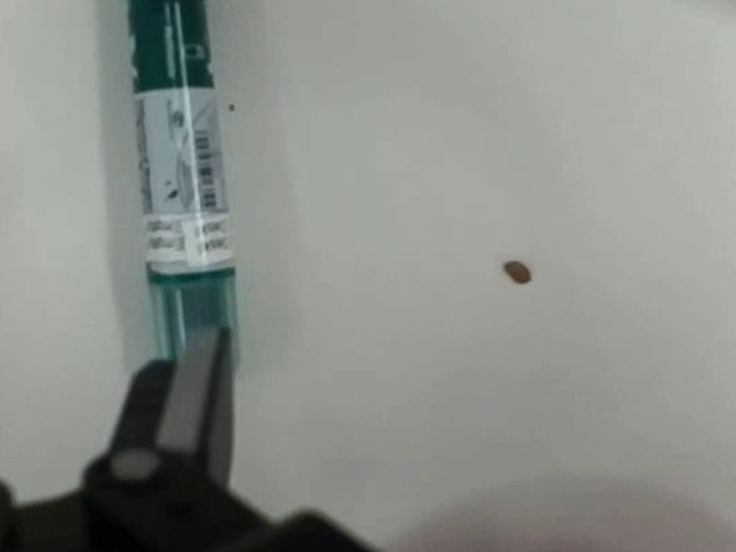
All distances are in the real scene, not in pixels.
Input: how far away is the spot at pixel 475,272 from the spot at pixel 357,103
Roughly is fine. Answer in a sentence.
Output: The vector from the spot at pixel 357,103 to the spot at pixel 475,272 has a length of 6 cm.
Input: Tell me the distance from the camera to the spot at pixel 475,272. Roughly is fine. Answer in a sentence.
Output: From the lens, the spot at pixel 475,272 is about 28 cm away.
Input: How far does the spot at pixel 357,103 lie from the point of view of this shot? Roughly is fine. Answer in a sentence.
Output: From where the picture was taken, the spot at pixel 357,103 is about 27 cm away.
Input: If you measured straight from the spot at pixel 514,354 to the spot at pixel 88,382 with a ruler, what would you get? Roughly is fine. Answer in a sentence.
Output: Taking depth into account, the spot at pixel 514,354 and the spot at pixel 88,382 are 12 cm apart.
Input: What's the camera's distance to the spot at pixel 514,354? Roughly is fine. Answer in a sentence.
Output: Along the camera's viewing axis, the spot at pixel 514,354 is 28 cm out.
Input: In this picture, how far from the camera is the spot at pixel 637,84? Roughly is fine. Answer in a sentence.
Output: In this image, the depth of the spot at pixel 637,84 is roughly 28 cm.
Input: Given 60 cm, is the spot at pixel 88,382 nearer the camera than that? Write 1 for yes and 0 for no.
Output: 1
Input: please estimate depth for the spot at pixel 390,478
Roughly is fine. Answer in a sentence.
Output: In camera coordinates, the spot at pixel 390,478 has a depth of 29 cm.
